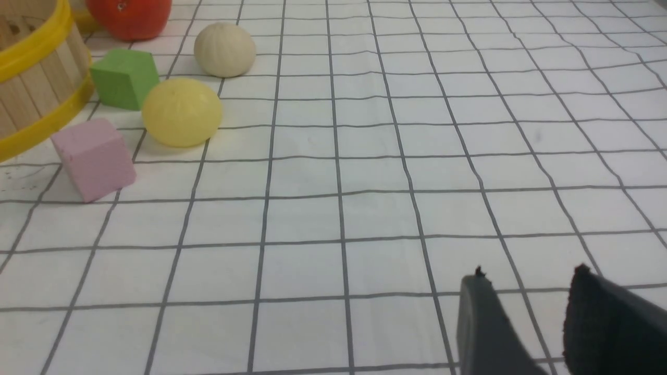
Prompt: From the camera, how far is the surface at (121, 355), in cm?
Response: Roughly 22.8cm.

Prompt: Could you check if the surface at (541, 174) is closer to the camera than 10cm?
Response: Nope.

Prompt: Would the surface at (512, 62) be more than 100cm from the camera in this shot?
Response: Nope.

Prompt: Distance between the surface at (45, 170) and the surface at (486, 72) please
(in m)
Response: About 0.363m apart.

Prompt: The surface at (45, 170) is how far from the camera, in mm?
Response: Around 326mm.

